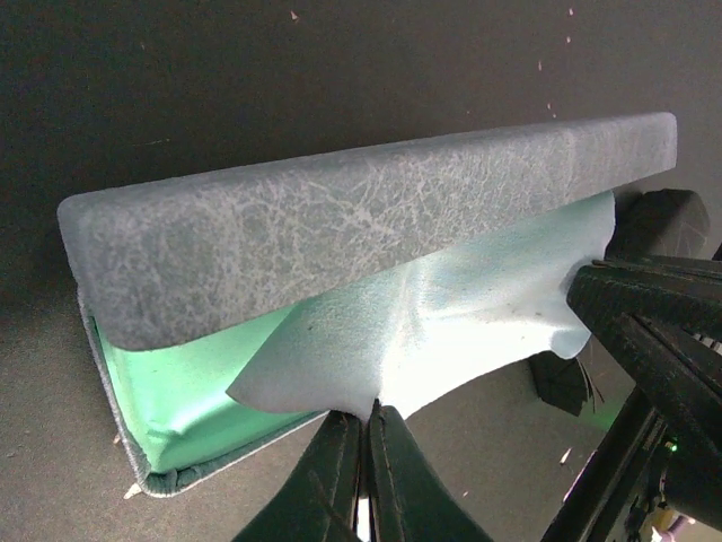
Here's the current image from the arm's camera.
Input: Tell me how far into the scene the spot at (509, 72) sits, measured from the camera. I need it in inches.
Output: That's 8.0 in.
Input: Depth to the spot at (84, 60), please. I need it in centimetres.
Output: About 11.0 cm from the camera.
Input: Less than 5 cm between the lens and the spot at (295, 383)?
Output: Nope
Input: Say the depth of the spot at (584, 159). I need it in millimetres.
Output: Roughly 99 mm.
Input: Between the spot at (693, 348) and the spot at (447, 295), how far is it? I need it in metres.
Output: About 0.071 m, straight-line.
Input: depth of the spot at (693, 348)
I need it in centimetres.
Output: The depth is 12.3 cm.
